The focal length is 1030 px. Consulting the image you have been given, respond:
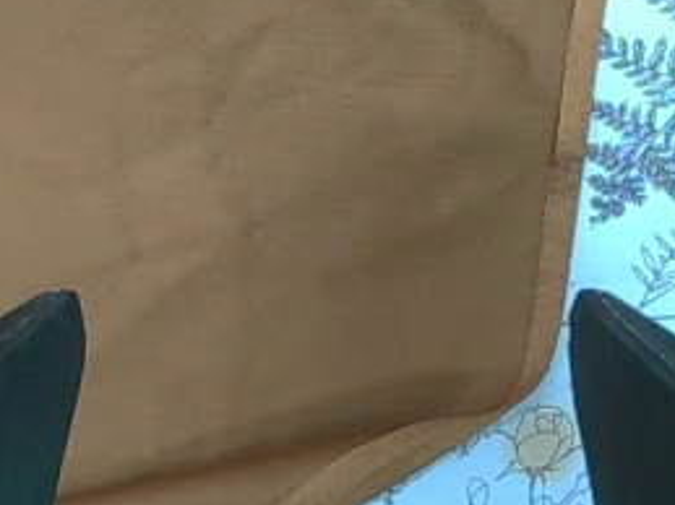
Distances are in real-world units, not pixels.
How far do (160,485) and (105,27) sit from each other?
134mm

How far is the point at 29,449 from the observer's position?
0.127 m

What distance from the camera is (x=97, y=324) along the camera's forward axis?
0.973 feet

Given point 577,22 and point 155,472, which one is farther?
point 155,472

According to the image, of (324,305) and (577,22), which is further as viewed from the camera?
(324,305)

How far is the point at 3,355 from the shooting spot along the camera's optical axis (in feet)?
0.381

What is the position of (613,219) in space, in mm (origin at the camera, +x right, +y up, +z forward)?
(74, 9, 273)

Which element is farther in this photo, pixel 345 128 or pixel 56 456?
pixel 345 128

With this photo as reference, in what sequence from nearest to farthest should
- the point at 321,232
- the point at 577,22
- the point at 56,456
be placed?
the point at 56,456
the point at 577,22
the point at 321,232

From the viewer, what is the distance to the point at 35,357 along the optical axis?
0.128 m

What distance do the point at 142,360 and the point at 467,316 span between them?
0.094 meters

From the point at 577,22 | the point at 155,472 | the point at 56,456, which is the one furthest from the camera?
the point at 155,472

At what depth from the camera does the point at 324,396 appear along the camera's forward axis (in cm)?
29.4

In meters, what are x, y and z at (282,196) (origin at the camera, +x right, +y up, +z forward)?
(-0.015, 0.016, 0.282)

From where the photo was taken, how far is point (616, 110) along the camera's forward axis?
26.7 cm

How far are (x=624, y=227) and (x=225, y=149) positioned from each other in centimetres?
11.0

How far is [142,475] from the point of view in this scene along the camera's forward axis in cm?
30.6

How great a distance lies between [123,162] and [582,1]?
0.131 metres

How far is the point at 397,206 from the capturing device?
0.279 meters

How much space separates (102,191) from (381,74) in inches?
3.35

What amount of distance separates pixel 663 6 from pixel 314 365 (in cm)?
13.5

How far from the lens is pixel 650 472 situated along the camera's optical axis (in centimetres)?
11.4

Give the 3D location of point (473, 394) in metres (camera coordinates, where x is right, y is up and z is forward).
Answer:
(0.038, -0.039, 0.289)
